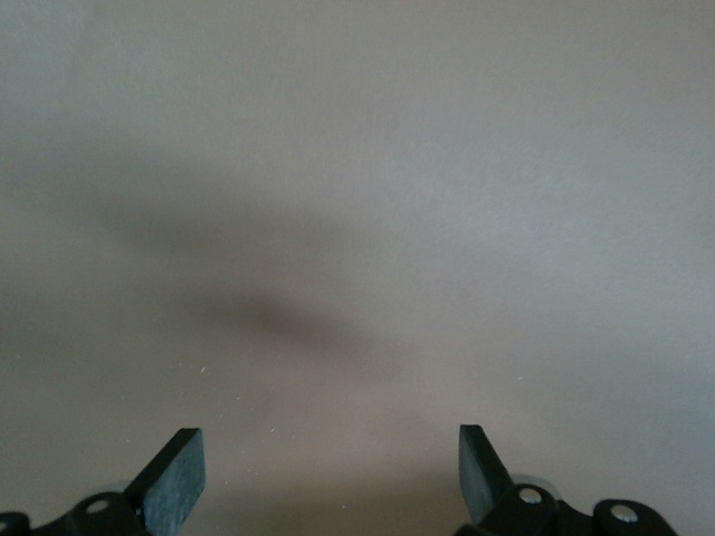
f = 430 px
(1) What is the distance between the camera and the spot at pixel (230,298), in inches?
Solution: around 11.1 in
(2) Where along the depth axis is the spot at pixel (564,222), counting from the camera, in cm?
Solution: around 28.4 cm
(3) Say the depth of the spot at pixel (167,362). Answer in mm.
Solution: around 289 mm
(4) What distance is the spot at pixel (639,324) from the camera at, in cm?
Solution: around 30.1 cm
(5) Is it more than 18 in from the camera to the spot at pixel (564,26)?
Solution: no
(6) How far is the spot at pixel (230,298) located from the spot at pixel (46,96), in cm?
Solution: around 16.1 cm
